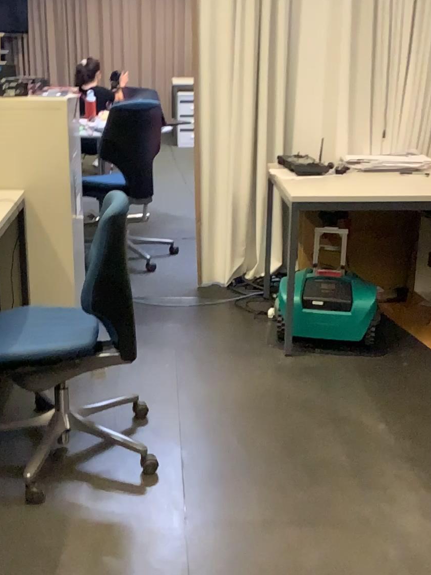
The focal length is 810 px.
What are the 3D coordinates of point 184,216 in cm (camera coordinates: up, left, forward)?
(42, 18, 480)

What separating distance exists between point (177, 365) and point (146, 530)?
118 centimetres

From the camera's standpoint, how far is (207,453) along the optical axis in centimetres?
284

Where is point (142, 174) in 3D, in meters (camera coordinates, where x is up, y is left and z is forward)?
(0.65, 0.42, 4.68)

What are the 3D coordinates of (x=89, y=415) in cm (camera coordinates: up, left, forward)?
(-47, 47, 302)

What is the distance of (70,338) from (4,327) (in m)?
0.26

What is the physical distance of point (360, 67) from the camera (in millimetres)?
4237

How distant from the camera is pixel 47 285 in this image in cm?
364

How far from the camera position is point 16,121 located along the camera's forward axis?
11.3ft

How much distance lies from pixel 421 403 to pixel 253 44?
2005 millimetres

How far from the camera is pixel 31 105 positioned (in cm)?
339

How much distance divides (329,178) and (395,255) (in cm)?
82

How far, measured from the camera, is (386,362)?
11.9 ft

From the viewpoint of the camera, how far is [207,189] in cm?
435

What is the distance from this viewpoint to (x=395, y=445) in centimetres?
292

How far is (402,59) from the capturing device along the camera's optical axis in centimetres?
423
